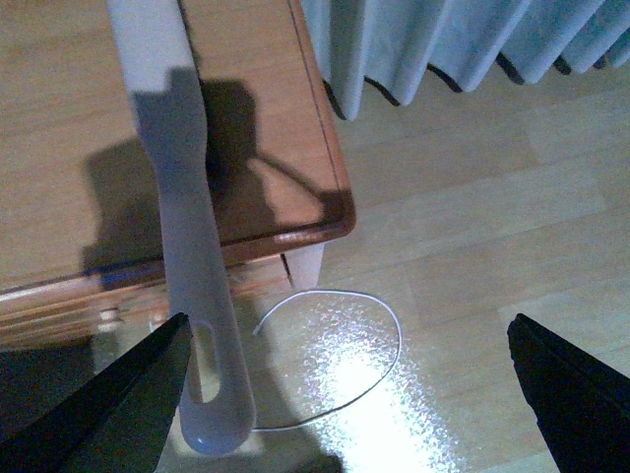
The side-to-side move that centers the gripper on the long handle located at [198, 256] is 5.8 centimeters left.
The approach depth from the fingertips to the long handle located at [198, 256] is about 6.5 centimeters.
